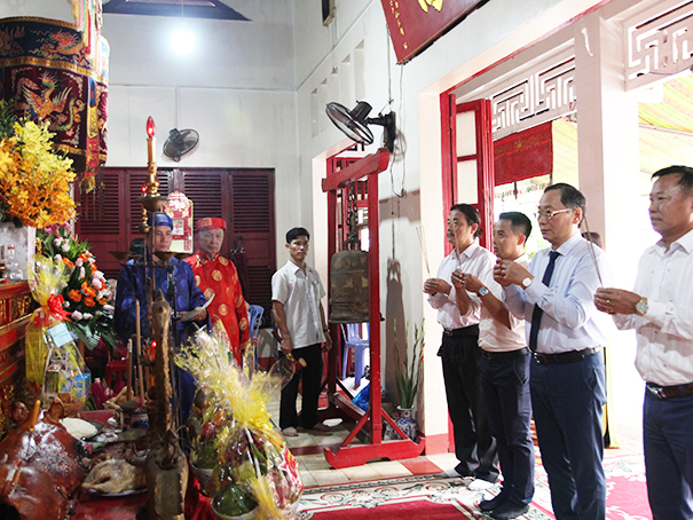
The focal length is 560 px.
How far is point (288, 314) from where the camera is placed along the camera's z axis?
4391 mm

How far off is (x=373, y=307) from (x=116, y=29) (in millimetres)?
4831

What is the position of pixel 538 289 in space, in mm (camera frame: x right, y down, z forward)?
(772, 117, 2277)

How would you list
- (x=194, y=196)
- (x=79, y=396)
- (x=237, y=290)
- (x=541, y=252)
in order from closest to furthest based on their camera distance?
1. (x=79, y=396)
2. (x=541, y=252)
3. (x=237, y=290)
4. (x=194, y=196)

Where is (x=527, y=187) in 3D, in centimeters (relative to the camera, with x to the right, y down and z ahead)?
(252, -102, 791)

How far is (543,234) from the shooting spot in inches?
94.6

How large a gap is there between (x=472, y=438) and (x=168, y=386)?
2.53m

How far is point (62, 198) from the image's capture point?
7.11ft

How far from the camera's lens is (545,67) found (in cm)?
464

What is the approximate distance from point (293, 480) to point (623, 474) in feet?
8.28

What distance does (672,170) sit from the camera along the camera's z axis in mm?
1827

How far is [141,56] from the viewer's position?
6.44m

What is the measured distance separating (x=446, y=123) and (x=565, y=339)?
7.01 ft

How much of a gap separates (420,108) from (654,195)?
2.18 meters

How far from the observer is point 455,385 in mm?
3293

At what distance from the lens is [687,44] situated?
3.38 m

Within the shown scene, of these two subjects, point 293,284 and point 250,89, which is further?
point 250,89

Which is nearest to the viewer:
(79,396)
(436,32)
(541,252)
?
(79,396)

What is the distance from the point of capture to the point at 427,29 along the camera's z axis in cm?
351

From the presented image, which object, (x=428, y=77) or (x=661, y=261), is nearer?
(x=661, y=261)

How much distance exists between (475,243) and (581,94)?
4.88 ft

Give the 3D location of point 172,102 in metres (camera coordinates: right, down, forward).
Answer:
(-2.02, -1.83, 6.50)

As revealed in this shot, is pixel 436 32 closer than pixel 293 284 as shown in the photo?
Yes
